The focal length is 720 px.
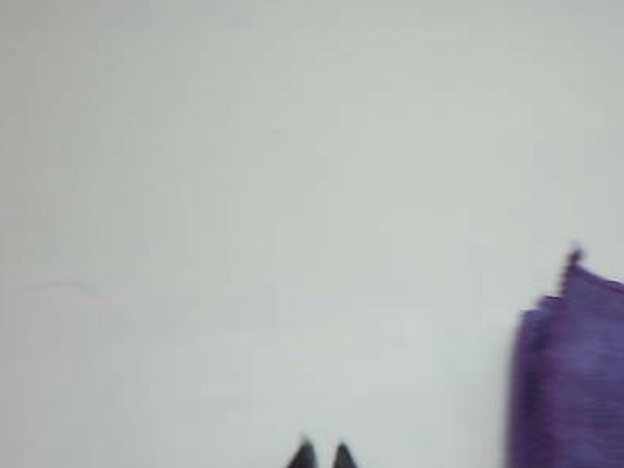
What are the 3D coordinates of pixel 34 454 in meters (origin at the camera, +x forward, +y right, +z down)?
(0.234, -0.082, 0.065)

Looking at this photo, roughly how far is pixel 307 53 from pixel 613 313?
25.7cm

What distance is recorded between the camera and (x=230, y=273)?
0.291 metres

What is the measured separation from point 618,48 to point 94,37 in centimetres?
32.6

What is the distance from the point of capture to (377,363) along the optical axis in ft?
0.839

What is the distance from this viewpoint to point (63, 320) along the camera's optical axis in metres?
0.275

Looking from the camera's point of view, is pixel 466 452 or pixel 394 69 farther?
pixel 394 69

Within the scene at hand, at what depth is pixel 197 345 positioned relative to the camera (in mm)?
264

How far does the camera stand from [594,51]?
440 mm

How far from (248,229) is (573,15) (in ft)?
1.010

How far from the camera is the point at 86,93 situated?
396 millimetres

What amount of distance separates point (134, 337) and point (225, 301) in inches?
1.34

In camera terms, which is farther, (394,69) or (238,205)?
(394,69)

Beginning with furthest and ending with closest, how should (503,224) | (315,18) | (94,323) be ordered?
(315,18) → (503,224) → (94,323)

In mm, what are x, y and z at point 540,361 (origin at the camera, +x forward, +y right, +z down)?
(236, 75, 42)

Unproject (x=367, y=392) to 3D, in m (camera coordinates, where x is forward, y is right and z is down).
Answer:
(0.247, 0.019, 0.053)

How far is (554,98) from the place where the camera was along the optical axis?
1.297ft

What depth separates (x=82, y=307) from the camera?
279 mm

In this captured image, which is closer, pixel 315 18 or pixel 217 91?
pixel 217 91

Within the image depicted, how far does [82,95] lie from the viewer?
1.294 feet

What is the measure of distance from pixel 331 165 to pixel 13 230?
13.7 centimetres

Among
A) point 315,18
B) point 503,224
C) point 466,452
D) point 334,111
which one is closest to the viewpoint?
point 466,452
